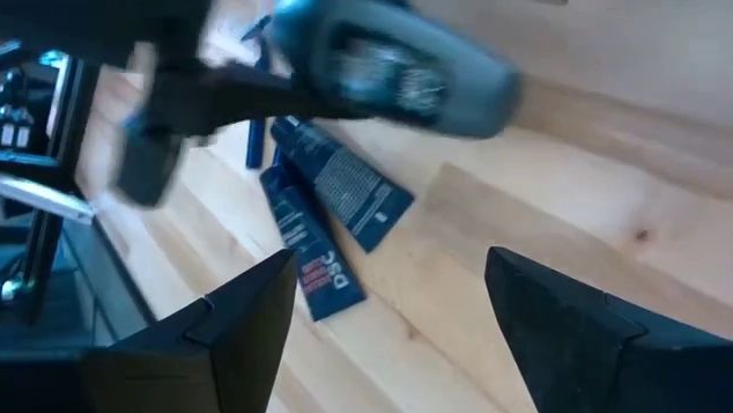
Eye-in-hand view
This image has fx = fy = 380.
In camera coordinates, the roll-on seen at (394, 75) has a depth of 6 in.
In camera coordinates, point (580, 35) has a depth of 7 in.
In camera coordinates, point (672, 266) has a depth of 6 in.
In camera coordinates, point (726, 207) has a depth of 5 in.
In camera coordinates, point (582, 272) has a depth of 6 in.
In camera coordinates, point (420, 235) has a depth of 8 in.
